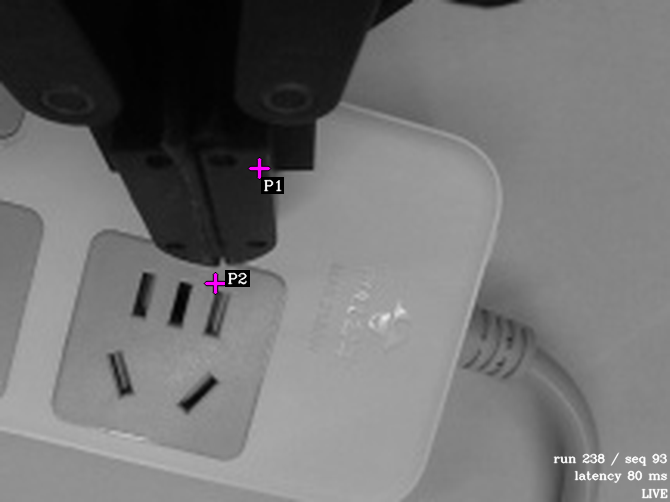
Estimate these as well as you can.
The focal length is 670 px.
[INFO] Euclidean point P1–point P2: 4 cm
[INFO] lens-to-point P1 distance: 8 cm
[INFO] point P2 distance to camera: 11 cm
